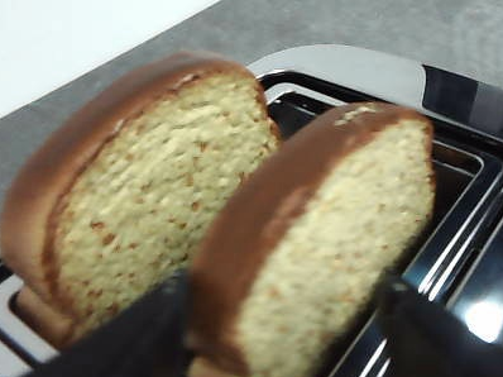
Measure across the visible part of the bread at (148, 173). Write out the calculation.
Real size ≈ 9.9 cm
Endpoints: (21, 275), (259, 86)
Size in pixels = sqrt((259 - 21)^2 + (275 - 86)^2) = 304 px
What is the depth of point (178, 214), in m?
0.192
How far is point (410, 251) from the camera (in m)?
0.183
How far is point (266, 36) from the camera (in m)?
0.699
